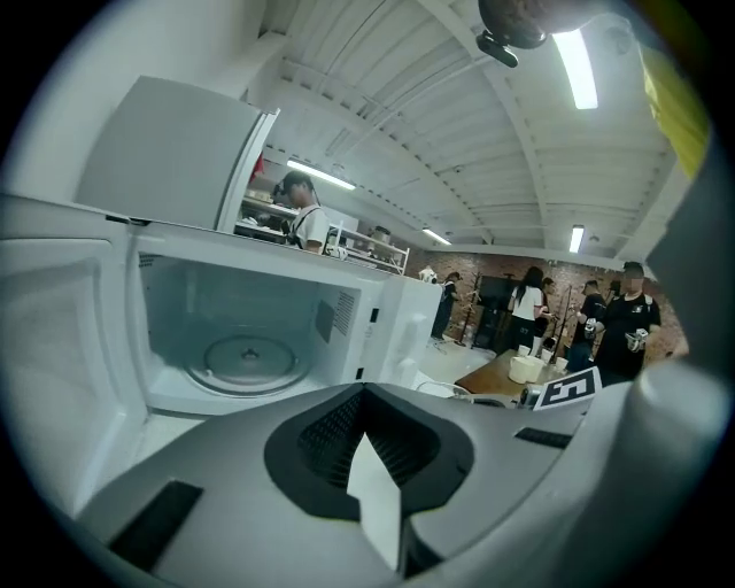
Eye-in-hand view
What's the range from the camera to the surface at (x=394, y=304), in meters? Approx. 0.241 meters.
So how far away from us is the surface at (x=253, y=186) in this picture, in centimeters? Approx. 276.0 centimeters.
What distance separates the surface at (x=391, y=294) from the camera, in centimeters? Approx. 24.7 centimeters.
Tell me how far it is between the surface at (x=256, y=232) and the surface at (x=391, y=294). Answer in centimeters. Approx. 339.1 centimeters.
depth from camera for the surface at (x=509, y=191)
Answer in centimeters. Approx. 210.5 centimeters.
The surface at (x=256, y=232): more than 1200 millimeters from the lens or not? Yes.
